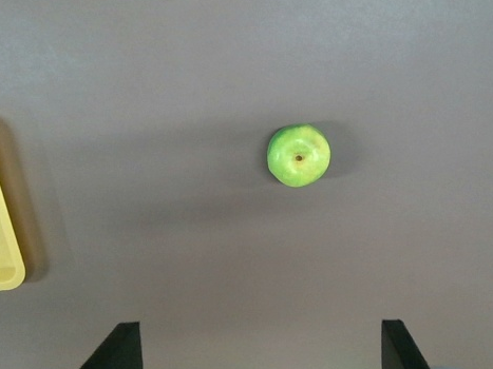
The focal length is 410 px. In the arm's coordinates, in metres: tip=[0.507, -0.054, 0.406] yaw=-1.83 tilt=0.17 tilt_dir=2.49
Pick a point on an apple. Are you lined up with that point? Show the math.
Apple: at (299, 151)
Going straight down, the gripper lands at: (295, 151)
Gap right in the image: about 0.005 m
Gap up in the image: about 0.000 m
Image right, in the arm's axes = (cos(yaw), sin(yaw)) = (cos(-1.83), sin(-1.83)) = (-0.256, -0.967)
Image up, in the arm's axes = (-sin(yaw), cos(yaw)) = (0.967, -0.256)
Move = gap right * image right + gap up * image up = 0.005 * (-0.256, -0.967) + 0.000 * (0.967, -0.256) = (-0.001, -0.005) m
Goal = tip + move = (0.507, -0.054) + (-0.001, -0.005) = (0.506, -0.059) m
Length of the move = sqrt((-0.001)^2 + (-0.005)^2) = 0.005 m
Lined up (within 0.02 m)? 0.005 < 0.02, so yes
